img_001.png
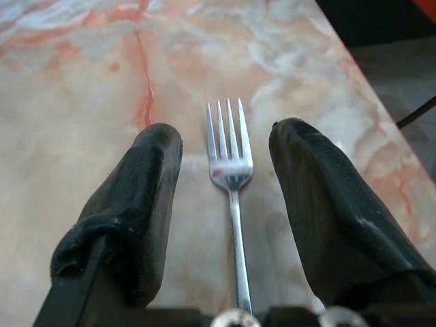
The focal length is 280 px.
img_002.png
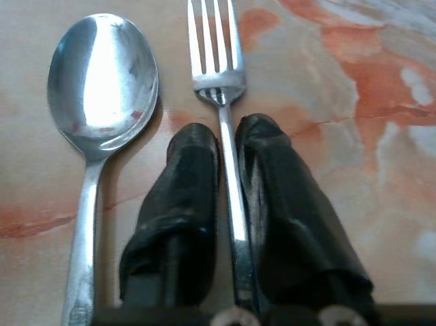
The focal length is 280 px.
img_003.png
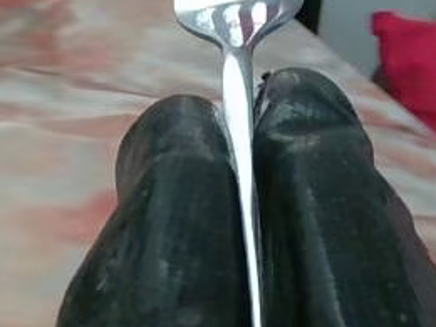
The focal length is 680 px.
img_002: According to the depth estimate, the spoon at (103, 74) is 103mm from the camera.
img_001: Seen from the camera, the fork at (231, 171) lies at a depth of 135mm.
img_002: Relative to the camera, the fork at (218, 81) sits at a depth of 117mm.
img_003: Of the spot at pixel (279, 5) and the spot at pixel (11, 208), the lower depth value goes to the spot at pixel (279, 5).
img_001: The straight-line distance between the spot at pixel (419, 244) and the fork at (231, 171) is 82mm.
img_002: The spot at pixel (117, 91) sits 103mm from the camera.
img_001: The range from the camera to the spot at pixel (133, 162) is 68mm.
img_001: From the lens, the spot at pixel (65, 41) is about 257mm away.
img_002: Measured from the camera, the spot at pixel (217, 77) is 118mm away.
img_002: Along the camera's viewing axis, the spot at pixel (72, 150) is 97mm out.
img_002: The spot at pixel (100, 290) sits 76mm from the camera.
